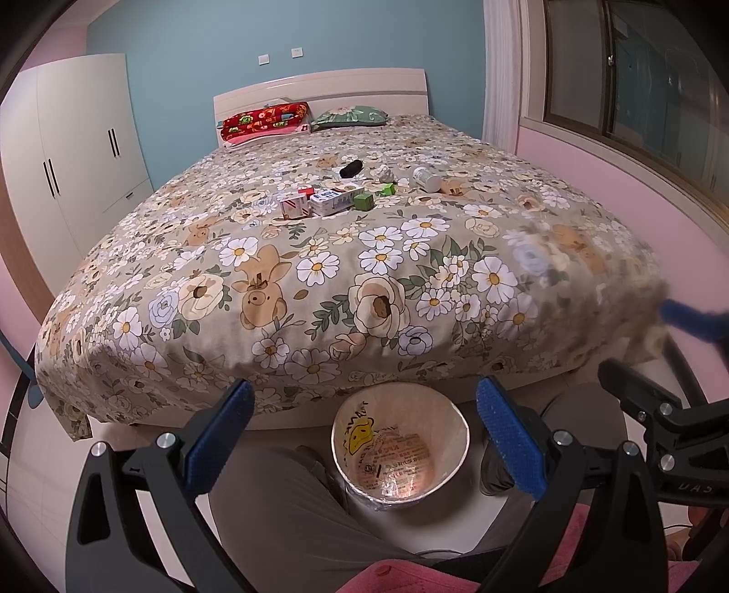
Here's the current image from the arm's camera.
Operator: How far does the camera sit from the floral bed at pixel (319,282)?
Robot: approximately 38.8 cm
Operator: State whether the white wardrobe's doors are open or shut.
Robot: The wardrobe's doors are shut.
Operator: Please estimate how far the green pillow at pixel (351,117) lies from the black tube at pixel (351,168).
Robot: approximately 127.2 cm
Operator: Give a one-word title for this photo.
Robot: Bedroom
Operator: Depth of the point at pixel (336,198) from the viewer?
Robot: approximately 56.7 cm
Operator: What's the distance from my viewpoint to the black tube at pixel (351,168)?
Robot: approximately 75.8 cm
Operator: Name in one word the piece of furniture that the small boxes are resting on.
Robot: Bed
